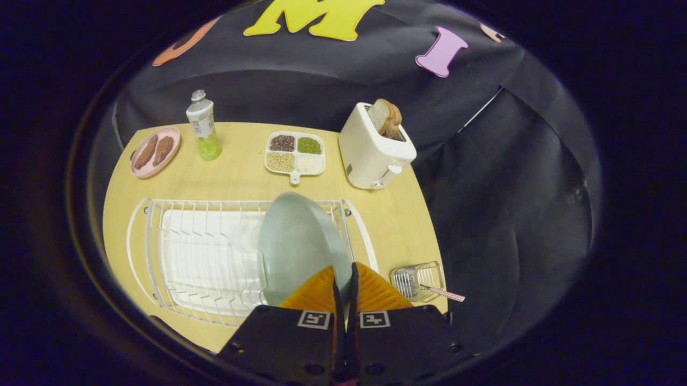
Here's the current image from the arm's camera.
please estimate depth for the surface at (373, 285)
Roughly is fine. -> 10 centimeters
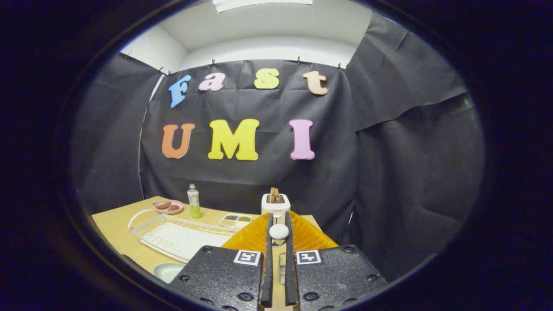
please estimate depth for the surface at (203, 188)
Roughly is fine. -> 81 centimeters
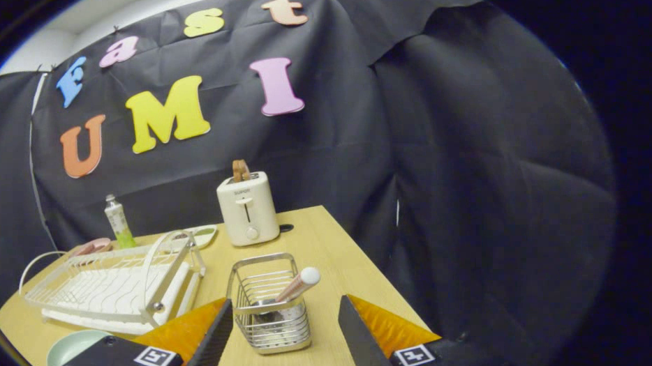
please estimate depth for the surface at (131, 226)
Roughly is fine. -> 64 centimeters
